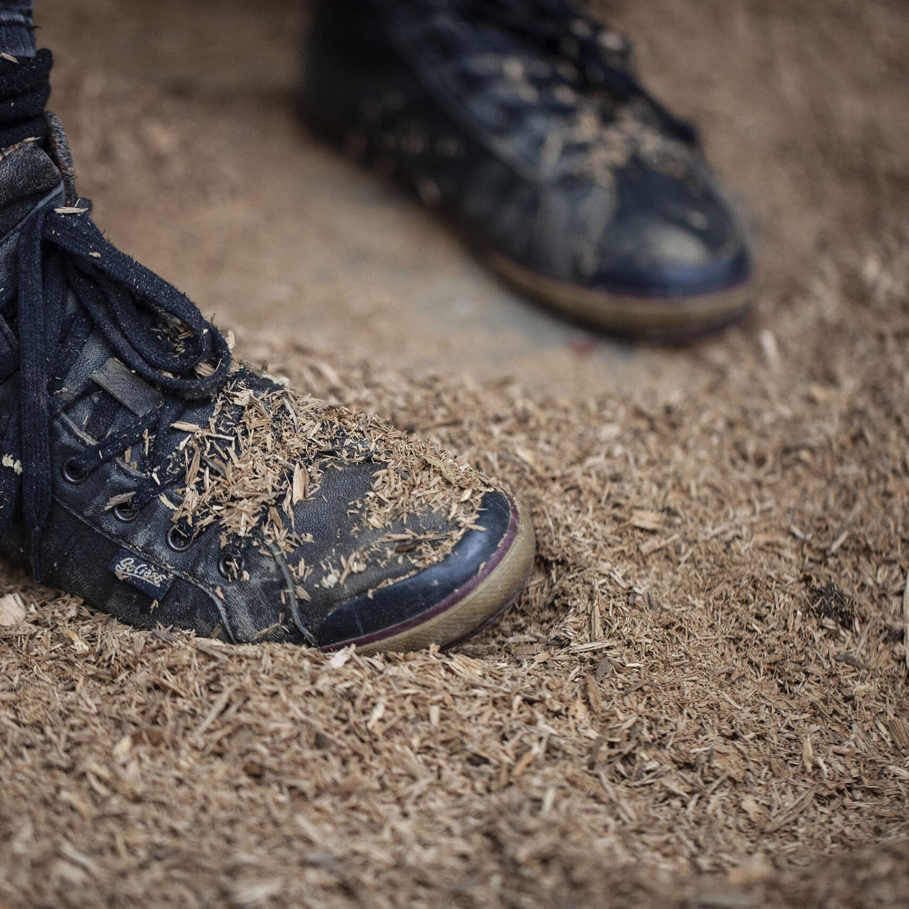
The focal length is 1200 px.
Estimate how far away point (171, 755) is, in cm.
33.1
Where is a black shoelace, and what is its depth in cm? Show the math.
Pixel: (63, 341)
Endpoints: (38, 578), (87, 199)
Size in the image = sqrt((87 - 38)^2 + (578 - 199)^2) = 382 px
Actual size ≈ 11.8 cm
Depth = focal length * actual size / size in the image = 1200 * 11.8 / 382 = 37.1 cm
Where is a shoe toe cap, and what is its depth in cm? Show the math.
Pixel: (442, 589)
Endpoints: (324, 649), (532, 534)
Size in the image = sqrt((532 - 324)^2 + (649 - 534)^2) = 238 px
Actual size ≈ 7.1 cm
Depth = focal length * actual size / size in the image = 1200 * 7.1 / 238 = 35.8 cm
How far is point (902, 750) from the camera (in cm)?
36.2
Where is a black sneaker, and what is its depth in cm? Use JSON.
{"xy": [140, 434], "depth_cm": 36.8}
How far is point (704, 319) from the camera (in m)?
0.56
